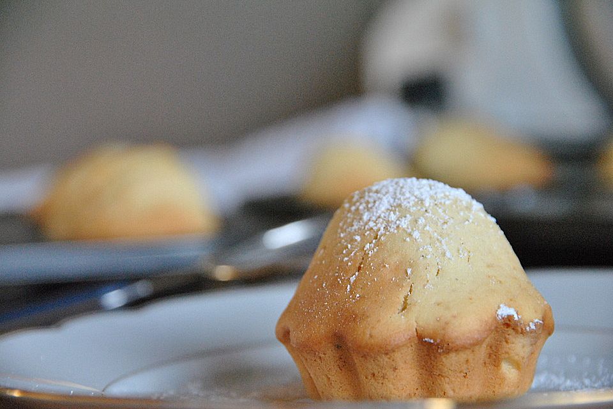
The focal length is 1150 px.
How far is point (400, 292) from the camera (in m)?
0.283
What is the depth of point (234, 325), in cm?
35.4
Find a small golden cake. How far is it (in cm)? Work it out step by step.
Pixel: (414, 301)
Endpoints: (295, 295), (550, 308)
Span in the image = sqrt((550 - 295)^2 + (308 - 295)^2) = 255 px
True span: about 6.4 cm
Depth = focal length * true span / span in the image = 1150 * 6.4 / 255 = 28.9 cm
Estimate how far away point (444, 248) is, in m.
0.292
